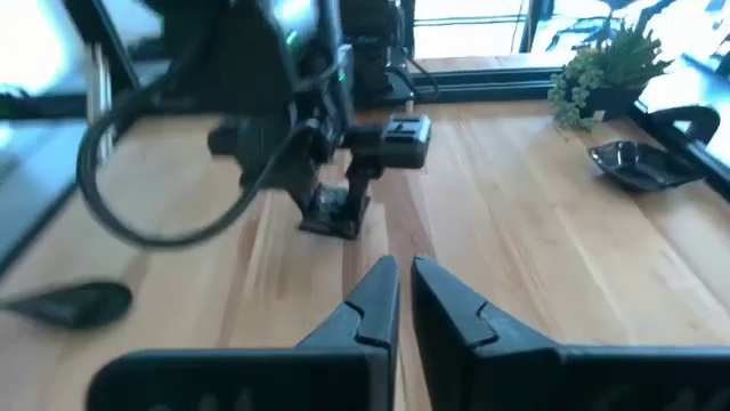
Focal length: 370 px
Given point (x=564, y=153) and point (x=398, y=244), return the one closer to the camera. Tell me briefly.
Going with point (x=398, y=244).
Given point (x=135, y=258) and point (x=557, y=69), return the one closer to the camera. Tell me briefly.
Going with point (x=135, y=258).
Given point (x=38, y=377) and point (x=632, y=54), return the one closer to the camera. Tell me briefly.
Going with point (x=38, y=377).
Need depth of point (x=157, y=337) from the camera. Answer in a sentence.
It's about 0.295 m away.
